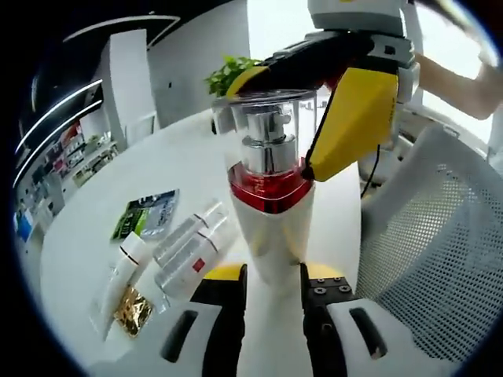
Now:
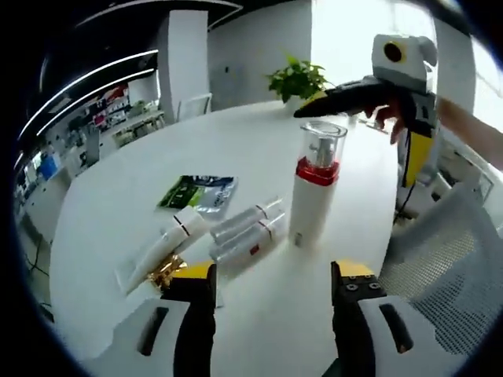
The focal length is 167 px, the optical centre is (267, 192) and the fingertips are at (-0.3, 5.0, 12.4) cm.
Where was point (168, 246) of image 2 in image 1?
[121, 280]
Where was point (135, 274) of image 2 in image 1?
[103, 315]
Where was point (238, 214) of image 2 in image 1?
[176, 229]
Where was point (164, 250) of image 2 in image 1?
[120, 284]
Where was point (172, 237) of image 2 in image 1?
[122, 270]
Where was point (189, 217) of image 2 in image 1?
[132, 245]
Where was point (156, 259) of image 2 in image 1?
[115, 296]
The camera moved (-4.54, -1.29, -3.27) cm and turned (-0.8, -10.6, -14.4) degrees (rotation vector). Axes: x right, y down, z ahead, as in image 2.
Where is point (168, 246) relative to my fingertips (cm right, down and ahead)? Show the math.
In image 1: (121, 280)
Lens distortion: too large to triangulate
Depth ≈ 20.2 cm
Right of the camera ≈ -14.5 cm
Down from the camera ≈ 7.9 cm
Offset = (right, down, depth) - fingertips = (-14.5, 7.9, 20.2) - (-0.3, 5.0, 12.4) = (-14.2, 2.9, 7.8) cm
Is that point where the fingertips would close? no
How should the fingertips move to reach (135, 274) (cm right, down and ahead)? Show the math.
In image 1: (103, 315)
Lens distortion: too large to triangulate
Depth ≈ 16.2 cm
Right of the camera ≈ -19.2 cm
Down from the camera ≈ 11.9 cm
Offset = (right, down, depth) - fingertips = (-19.2, 11.9, 16.2) - (-0.3, 5.0, 12.4) = (-18.9, 6.9, 3.8) cm
Is that point where the fingertips would close? no
